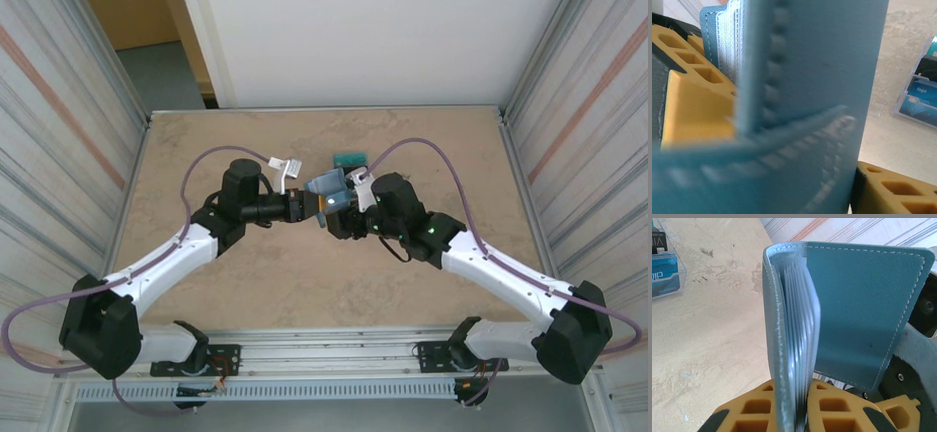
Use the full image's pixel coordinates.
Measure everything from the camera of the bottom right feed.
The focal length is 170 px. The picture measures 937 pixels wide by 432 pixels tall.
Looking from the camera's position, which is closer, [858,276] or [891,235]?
[858,276]

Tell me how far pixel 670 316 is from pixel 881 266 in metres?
0.305

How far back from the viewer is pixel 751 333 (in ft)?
1.301

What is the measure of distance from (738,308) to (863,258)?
13.42 inches

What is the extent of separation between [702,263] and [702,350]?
19.1 centimetres

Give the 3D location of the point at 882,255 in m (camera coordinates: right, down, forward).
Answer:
(0.048, -0.037, 0.093)

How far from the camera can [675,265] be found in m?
0.266

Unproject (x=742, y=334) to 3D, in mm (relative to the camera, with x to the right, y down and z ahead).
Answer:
(-108, 23, 376)

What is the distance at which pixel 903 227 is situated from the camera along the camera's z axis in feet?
1.761

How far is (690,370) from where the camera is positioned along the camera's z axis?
0.268 metres

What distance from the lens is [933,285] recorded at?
0.328 feet

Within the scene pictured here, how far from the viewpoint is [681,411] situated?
9.47 inches

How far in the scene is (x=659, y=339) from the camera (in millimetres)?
252

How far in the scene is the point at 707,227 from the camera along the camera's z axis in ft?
1.362

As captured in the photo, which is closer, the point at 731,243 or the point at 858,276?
the point at 858,276

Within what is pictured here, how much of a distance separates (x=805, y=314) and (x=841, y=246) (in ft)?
0.173
